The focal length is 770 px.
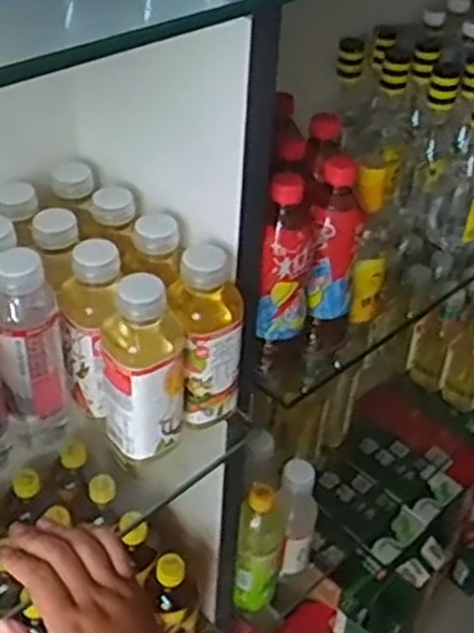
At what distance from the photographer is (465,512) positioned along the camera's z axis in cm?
171.1

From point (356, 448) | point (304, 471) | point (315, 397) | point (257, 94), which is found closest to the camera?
point (257, 94)

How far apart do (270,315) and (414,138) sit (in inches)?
16.89

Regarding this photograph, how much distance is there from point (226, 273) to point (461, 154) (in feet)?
1.675

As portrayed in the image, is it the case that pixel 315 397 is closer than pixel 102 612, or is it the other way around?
pixel 102 612

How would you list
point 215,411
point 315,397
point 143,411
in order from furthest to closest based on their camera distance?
point 315,397
point 215,411
point 143,411

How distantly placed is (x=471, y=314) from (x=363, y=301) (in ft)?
1.850

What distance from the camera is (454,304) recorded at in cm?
134.6

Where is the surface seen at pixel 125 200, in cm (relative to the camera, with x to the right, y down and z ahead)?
(-10.7, -11.2, 72.5)

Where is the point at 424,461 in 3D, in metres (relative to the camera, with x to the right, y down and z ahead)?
(0.370, 0.285, 1.580)

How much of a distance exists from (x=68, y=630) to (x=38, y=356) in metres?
0.212

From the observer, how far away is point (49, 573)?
609 mm

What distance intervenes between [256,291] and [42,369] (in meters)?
0.220

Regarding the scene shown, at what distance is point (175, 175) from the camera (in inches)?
29.59

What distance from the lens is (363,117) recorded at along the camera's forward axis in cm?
106.7

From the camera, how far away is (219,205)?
74.3 cm

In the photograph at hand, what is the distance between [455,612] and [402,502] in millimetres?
528

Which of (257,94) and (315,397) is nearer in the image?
(257,94)

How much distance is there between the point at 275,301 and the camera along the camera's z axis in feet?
2.449

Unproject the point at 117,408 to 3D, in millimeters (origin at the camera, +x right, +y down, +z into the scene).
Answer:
(-104, 79, 673)

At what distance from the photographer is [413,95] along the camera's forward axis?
1009 millimetres

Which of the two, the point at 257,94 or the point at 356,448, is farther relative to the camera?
the point at 356,448

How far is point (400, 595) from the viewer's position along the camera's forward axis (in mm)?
1532
